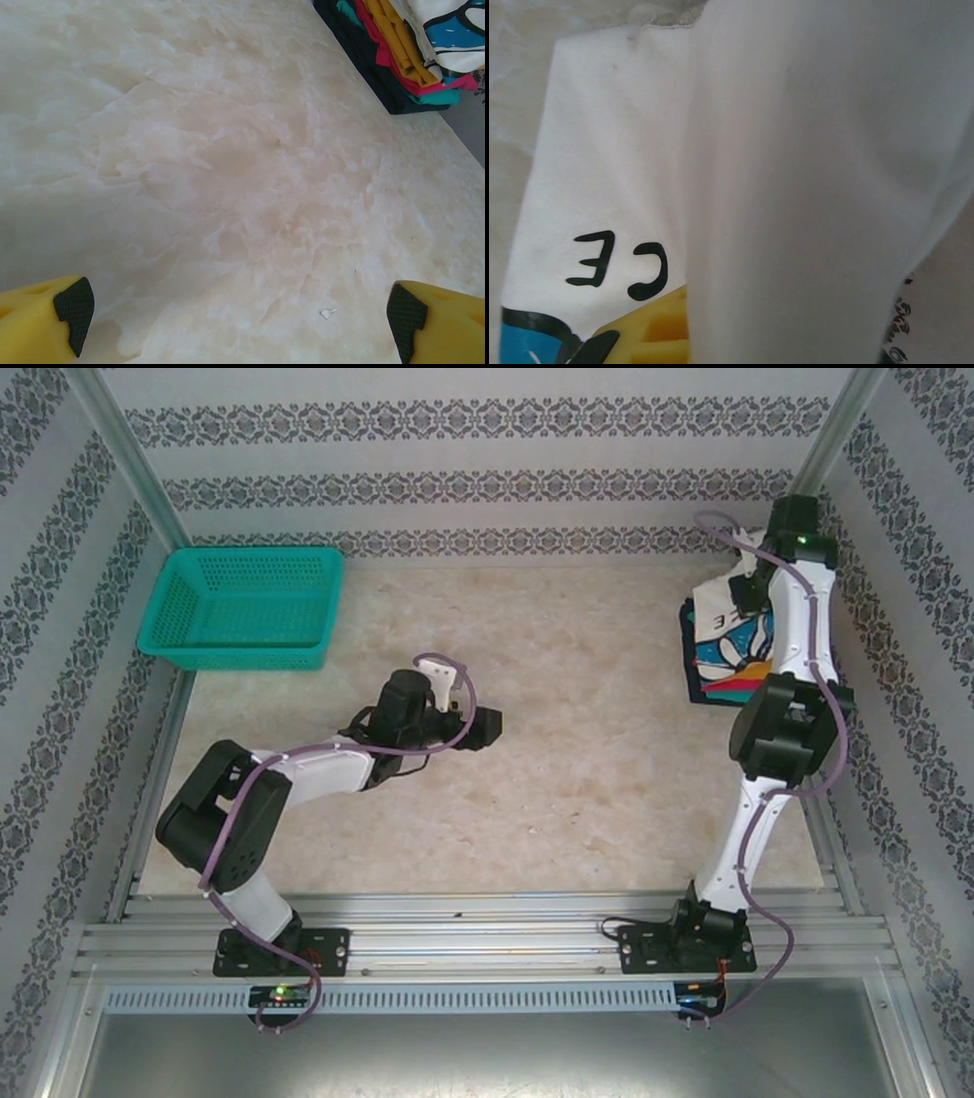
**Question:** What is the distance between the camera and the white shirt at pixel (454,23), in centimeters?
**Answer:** The depth of the white shirt at pixel (454,23) is 35.3 cm.

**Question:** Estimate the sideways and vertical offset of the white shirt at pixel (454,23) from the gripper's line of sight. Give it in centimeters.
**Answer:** Before approaching the white shirt at pixel (454,23), the arm must first move 25.7 cm right and 9.0 cm up.

